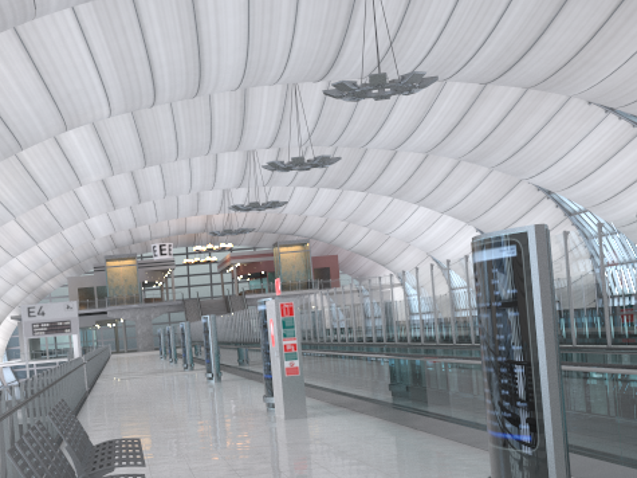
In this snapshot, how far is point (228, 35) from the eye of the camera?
4595 centimetres

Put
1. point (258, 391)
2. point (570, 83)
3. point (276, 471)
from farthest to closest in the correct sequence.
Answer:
1. point (570, 83)
2. point (258, 391)
3. point (276, 471)

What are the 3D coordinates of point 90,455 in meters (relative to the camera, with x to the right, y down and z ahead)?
(-1.98, 1.88, 10.11)

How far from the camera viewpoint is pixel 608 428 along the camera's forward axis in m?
9.24

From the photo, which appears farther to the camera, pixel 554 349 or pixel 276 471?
pixel 276 471

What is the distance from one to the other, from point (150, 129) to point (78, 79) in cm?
1803

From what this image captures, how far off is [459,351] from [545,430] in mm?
10263

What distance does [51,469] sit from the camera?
6.92 metres

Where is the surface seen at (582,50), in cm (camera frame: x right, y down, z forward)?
(1046, -747, 4974)

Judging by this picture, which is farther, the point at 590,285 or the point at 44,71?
the point at 44,71

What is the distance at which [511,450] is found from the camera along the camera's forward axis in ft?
24.7

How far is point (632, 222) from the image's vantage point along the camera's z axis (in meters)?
12.2

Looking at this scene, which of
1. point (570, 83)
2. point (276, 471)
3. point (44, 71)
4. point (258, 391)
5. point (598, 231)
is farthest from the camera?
point (570, 83)

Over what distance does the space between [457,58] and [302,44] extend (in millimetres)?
6907

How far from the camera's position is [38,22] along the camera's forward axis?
42070 millimetres

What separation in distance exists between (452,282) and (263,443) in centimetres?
535

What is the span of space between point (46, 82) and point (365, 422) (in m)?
31.8

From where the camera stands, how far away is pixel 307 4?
45.4 metres

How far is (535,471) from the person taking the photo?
732 cm

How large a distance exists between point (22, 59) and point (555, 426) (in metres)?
38.8

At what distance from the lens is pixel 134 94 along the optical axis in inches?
1909

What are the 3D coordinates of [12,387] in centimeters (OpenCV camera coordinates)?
(-291, 140, 1105)
